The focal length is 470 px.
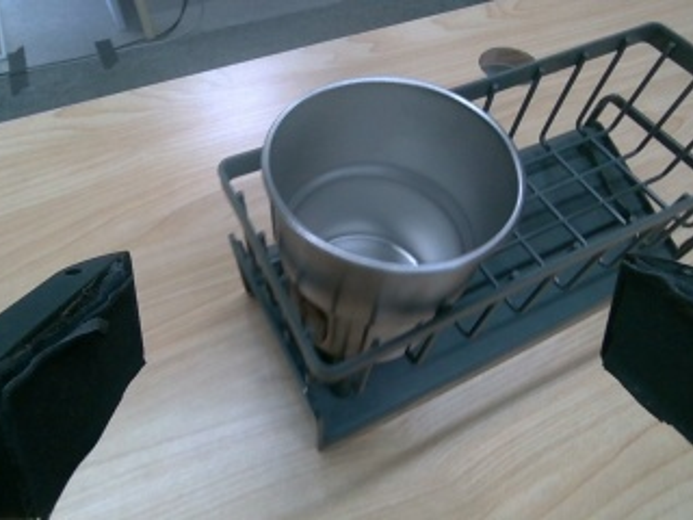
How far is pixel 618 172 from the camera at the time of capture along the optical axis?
0.905ft

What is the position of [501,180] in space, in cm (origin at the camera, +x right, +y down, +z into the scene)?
(5.1, -2.6, 15.9)

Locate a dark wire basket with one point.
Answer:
[397, 388]

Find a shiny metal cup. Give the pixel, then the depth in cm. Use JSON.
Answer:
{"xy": [395, 206], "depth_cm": 19.7}

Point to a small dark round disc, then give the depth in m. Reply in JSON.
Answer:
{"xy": [501, 57], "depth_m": 0.385}

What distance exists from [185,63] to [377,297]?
141.1cm

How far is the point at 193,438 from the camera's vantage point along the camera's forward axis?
21.7 centimetres

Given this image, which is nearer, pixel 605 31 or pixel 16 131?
pixel 16 131

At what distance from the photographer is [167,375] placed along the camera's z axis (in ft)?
0.759

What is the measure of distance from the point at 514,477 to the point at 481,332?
67 millimetres

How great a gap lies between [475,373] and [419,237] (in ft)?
0.285

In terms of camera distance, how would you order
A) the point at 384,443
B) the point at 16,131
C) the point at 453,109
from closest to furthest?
the point at 453,109, the point at 384,443, the point at 16,131

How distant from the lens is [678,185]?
1.062 ft

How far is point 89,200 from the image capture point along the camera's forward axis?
286 millimetres

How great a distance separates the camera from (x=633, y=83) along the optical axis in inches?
14.80

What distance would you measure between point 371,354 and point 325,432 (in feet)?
0.280

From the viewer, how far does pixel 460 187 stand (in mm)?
179

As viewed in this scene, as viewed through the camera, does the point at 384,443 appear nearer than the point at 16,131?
Yes

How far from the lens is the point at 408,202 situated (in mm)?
195

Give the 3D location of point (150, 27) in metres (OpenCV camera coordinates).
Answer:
(-0.606, -0.719, 1.416)
